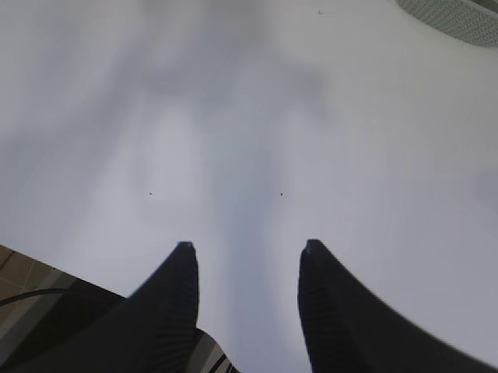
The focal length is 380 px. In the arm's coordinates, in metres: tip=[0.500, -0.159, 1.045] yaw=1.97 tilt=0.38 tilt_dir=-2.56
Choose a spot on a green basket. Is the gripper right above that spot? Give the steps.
Green basket: at (468, 19)
Where the gripper would land: (261, 185)
Error right in the picture: about 0.175 m
Error up in the picture: about 0.143 m
Picture right, in the arm's axes = (cos(yaw), sin(yaw)) = (cos(1.97), sin(1.97)) = (-0.389, 0.921)
Picture up, in the arm's axes = (-sin(yaw), cos(yaw)) = (-0.921, -0.389)
Move = error right * picture right + error up * picture up = 0.175 * (-0.389, 0.921) + 0.143 * (-0.921, -0.389) = (-0.200, 0.106) m
New position = tip + move = (0.500, -0.159) + (-0.200, 0.106) = (0.300, -0.053) m
Length of the move = sqrt((-0.200)^2 + 0.106^2) = 0.226 m
Lined up (within 0.02 m)? 0.226 >= 0.02, so no
